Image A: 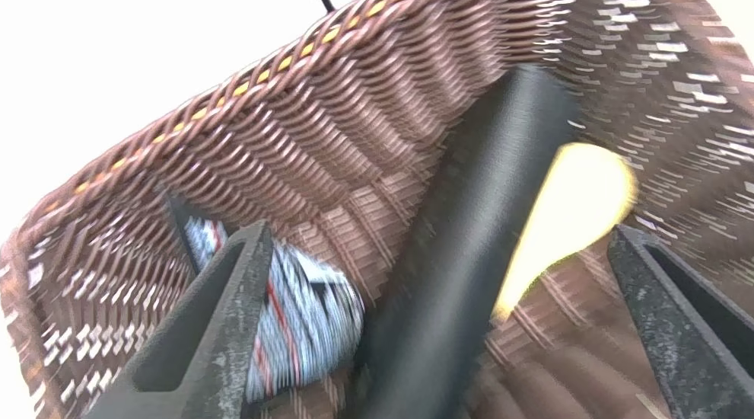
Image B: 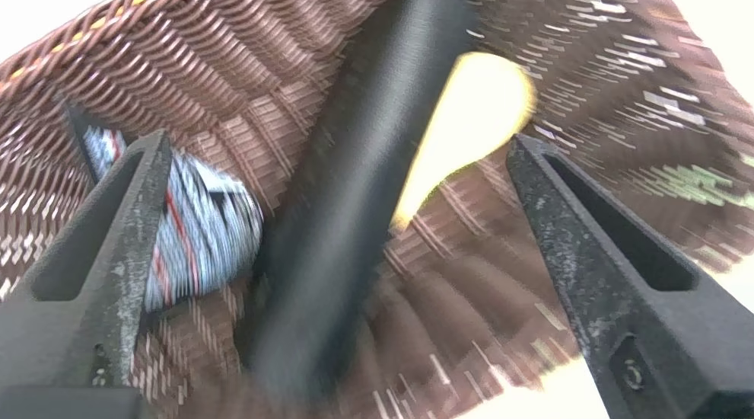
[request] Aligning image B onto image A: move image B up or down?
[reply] down
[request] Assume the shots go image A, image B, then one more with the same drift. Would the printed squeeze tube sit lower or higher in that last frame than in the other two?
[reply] higher
